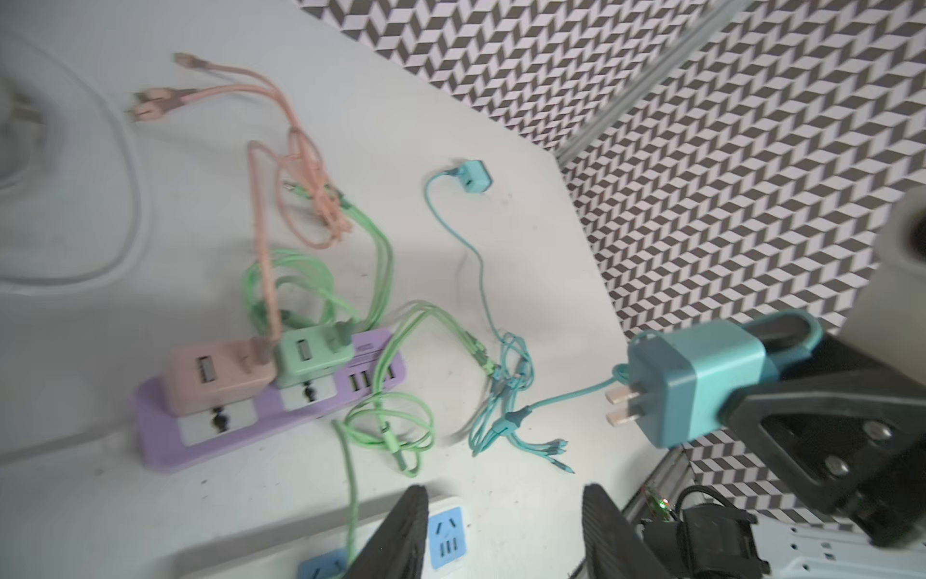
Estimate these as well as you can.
Tell me which is farther from the gripper's fingertips, the purple power strip at (165, 431) or the green adapter at (310, 353).
(a) the purple power strip
(b) the green adapter
-> a
Hey, quick one: is the pink adapter at (215, 375) or the teal plug at (696, 386) farther from the gripper's fingertips?
(a) the teal plug
(b) the pink adapter
-> b
Left or right: which way does the purple power strip at (165, 431) travel to reach the white power strip at (449, 536) in this shot?
(a) left
(b) right
-> b
